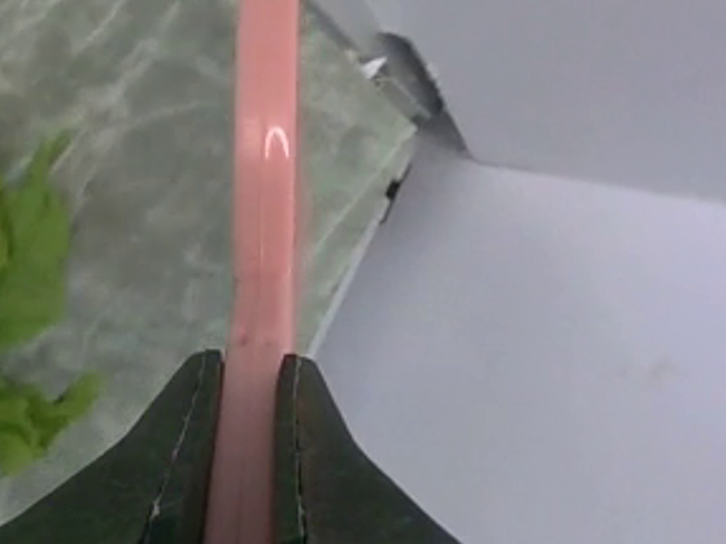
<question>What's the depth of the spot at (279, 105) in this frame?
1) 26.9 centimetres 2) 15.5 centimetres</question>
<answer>2)</answer>
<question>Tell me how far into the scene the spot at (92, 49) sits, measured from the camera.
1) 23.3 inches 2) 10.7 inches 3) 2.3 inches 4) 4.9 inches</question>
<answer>2)</answer>
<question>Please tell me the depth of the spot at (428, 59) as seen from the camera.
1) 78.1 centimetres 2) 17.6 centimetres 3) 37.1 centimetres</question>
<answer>3)</answer>
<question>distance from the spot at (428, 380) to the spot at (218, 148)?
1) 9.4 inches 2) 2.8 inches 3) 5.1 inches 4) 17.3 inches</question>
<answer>3)</answer>
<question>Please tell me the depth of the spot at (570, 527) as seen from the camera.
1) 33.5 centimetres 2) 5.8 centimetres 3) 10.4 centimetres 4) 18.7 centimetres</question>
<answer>1)</answer>
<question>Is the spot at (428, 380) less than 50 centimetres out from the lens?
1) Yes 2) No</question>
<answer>1)</answer>
